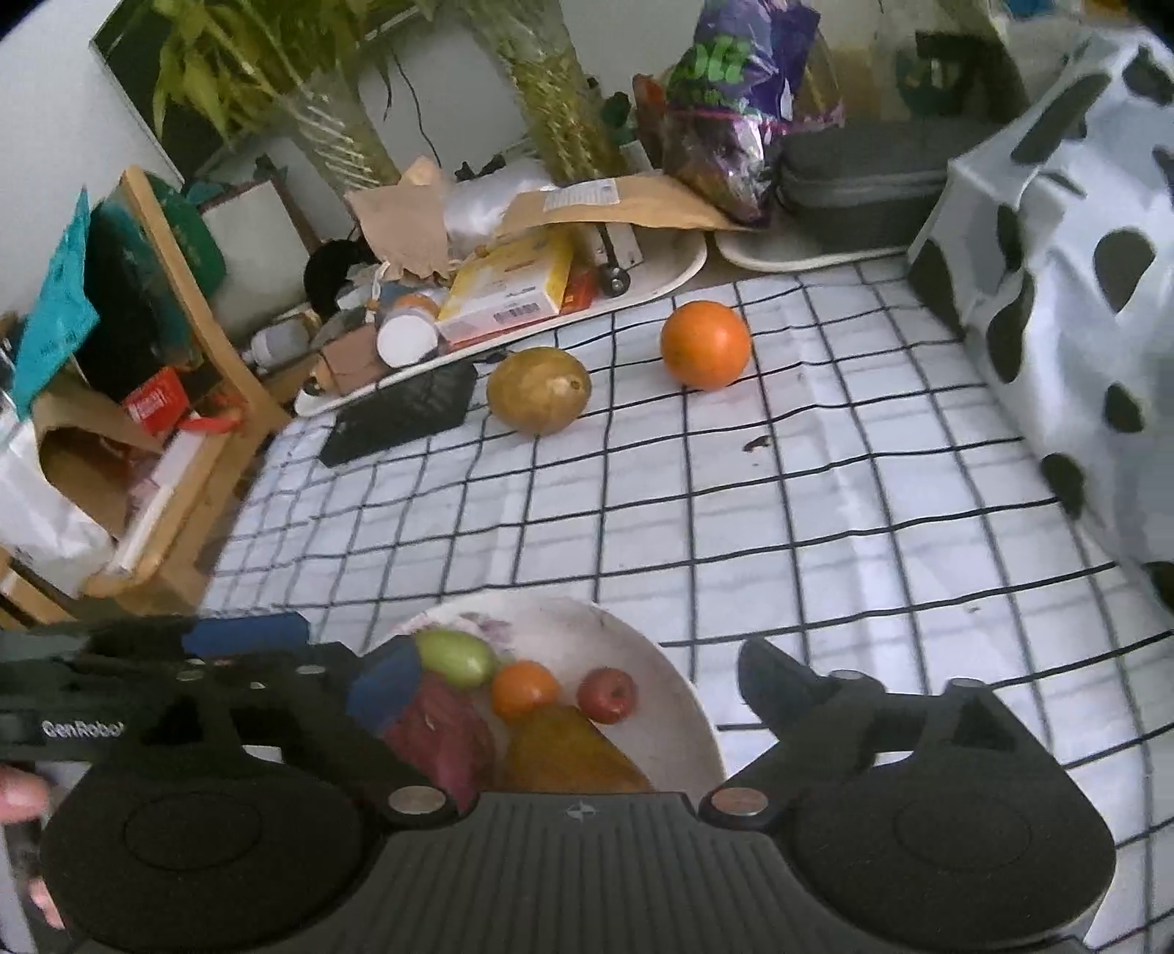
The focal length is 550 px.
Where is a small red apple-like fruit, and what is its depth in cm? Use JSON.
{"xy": [607, 694], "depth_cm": 19.6}
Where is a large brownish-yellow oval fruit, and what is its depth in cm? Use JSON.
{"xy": [540, 390], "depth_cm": 31.0}
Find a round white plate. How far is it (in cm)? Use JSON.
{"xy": [683, 705], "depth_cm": 18.1}
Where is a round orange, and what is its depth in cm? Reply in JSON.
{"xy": [706, 343], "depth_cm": 28.2}
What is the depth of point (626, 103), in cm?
63.3
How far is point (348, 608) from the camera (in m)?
0.322
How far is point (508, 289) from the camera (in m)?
0.424
